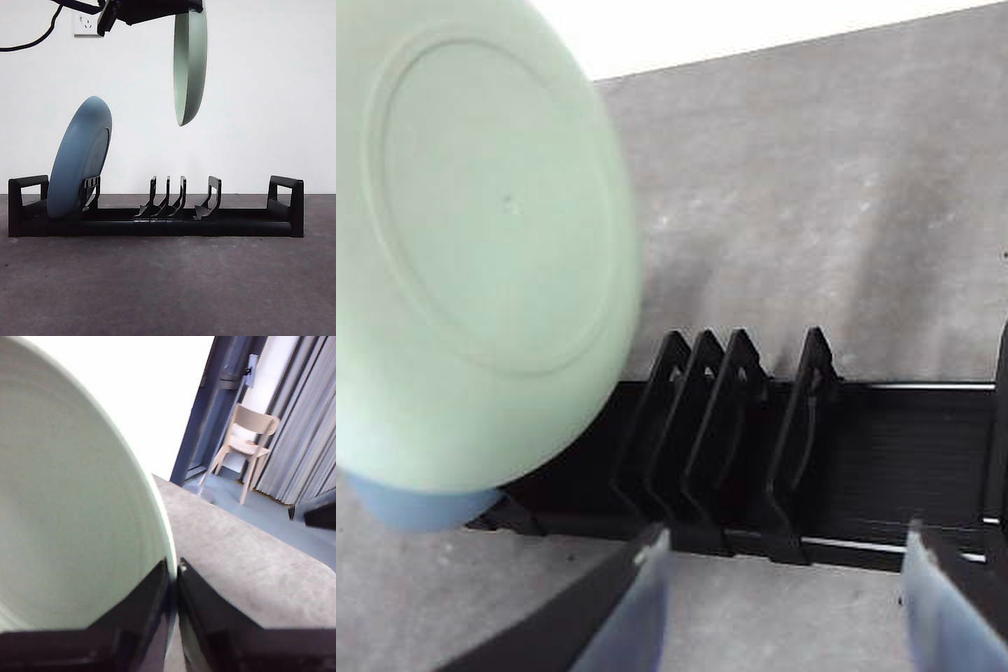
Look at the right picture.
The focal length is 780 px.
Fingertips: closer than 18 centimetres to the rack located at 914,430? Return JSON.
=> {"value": false}
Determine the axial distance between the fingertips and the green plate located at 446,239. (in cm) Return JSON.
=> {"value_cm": 19.2}
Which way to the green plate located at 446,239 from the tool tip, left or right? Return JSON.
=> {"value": "left"}
